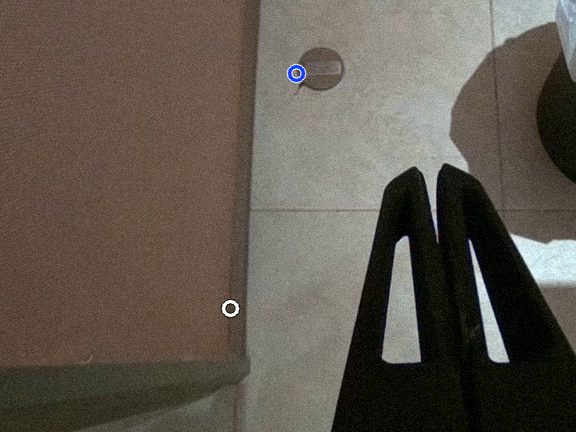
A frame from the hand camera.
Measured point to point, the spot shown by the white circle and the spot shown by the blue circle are 326 mm apart.
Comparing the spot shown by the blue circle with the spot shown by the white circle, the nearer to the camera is the spot shown by the white circle.
